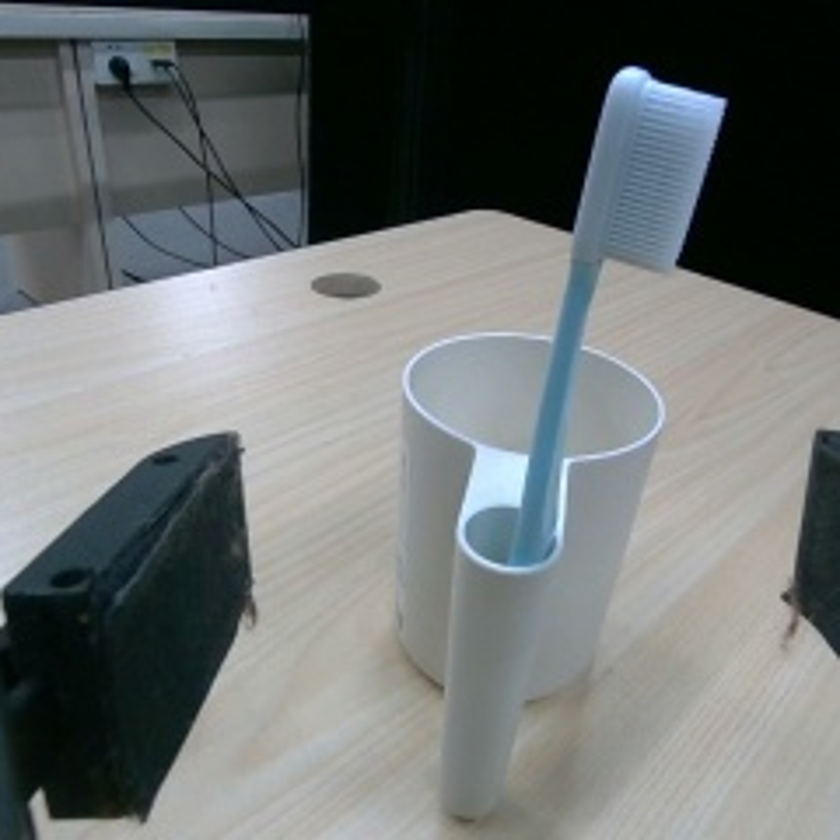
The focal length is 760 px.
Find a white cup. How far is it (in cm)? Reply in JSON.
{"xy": [498, 621], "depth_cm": 15.8}
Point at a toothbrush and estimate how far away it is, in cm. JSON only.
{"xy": [659, 117], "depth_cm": 10.8}
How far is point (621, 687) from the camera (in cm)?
25.0
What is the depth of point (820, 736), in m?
0.241
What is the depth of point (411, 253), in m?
0.603
